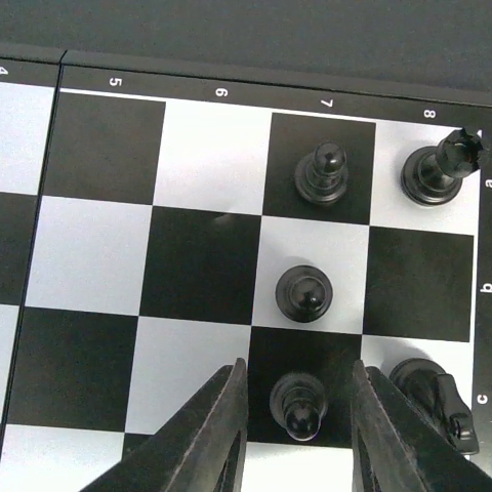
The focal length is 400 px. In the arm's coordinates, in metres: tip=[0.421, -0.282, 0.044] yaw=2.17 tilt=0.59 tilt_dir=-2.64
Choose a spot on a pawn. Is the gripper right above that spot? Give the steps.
Pawn: pixel (321, 171)
Where the gripper would land: (298, 377)
Offset right in the image ≈ 0.005 m
Offset up in the image ≈ 0.051 m
Image right, in the arm's axes = (cos(yaw), sin(yaw)) = (cos(2.17), sin(2.17)) = (-0.564, 0.826)
Image up, in the arm's axes = (-sin(yaw), cos(yaw)) = (-0.826, -0.564)
Move = offset right * image right + offset up * image up = 0.005 * (-0.564, 0.826) + 0.051 * (-0.826, -0.564) = (-0.045, -0.025) m
Target = tip + move = (0.421, -0.282) + (-0.045, -0.025) = (0.376, -0.307) m
Distance to move = sqrt((-0.045)^2 + (-0.025)^2) = 0.051 m
Lined up (within 0.02 m)? 0.051 >= 0.02, so no
